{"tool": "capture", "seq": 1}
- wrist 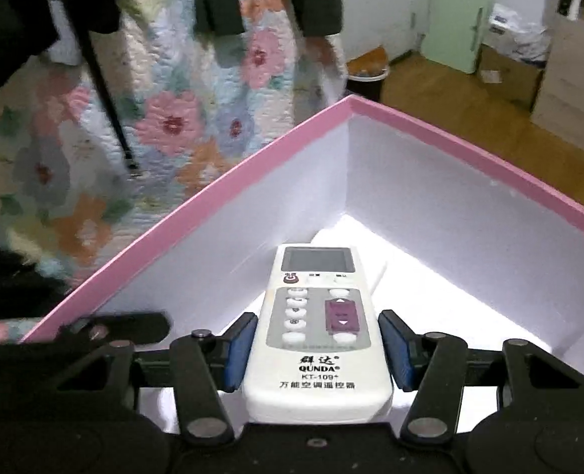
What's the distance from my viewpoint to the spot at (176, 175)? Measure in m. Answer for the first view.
0.818
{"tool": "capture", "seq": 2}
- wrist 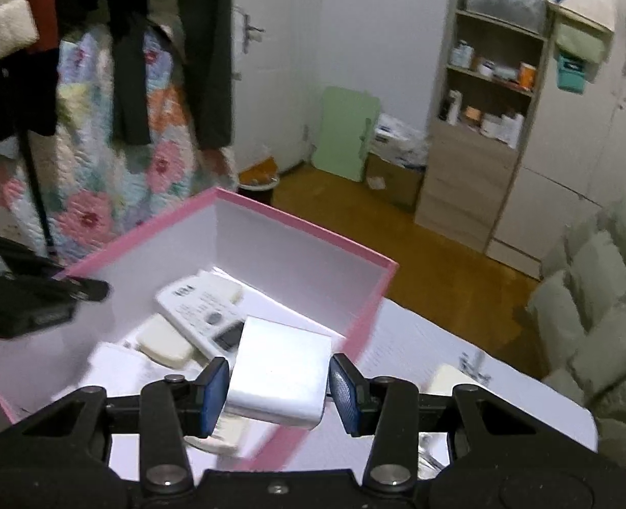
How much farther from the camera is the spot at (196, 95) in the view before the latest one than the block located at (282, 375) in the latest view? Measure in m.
0.614
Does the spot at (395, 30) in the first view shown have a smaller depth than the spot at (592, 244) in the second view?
No.
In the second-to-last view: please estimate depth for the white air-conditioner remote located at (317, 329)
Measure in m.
0.124
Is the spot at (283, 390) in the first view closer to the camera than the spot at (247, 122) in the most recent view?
Yes.
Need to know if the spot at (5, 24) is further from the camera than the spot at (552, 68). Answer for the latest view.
No.
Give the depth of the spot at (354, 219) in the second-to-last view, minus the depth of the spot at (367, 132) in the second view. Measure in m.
-1.984
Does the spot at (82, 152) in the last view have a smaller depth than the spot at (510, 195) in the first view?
No.
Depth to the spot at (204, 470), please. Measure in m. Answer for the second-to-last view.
0.048
